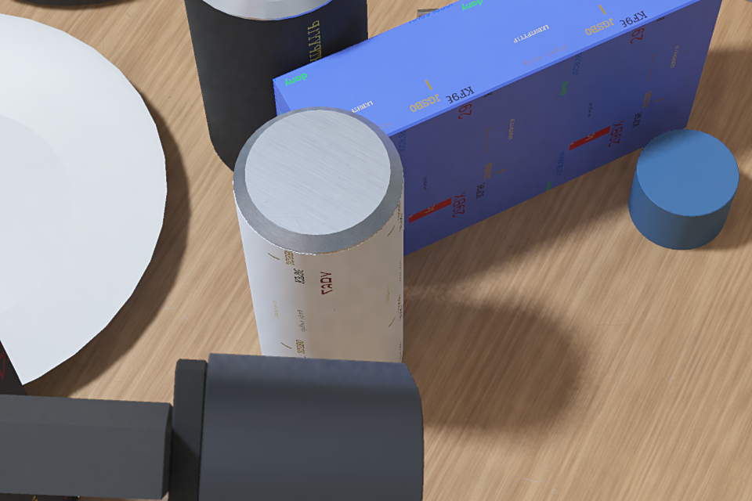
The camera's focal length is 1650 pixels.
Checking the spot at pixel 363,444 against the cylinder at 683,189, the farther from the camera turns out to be the cylinder at 683,189.
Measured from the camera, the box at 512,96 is 58 cm away.
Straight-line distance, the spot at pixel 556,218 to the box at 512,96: 9 cm.
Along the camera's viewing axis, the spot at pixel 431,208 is 62 cm out.
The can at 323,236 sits 50 cm from the camera.
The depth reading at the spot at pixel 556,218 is 66 cm.
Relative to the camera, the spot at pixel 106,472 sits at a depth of 30 cm.
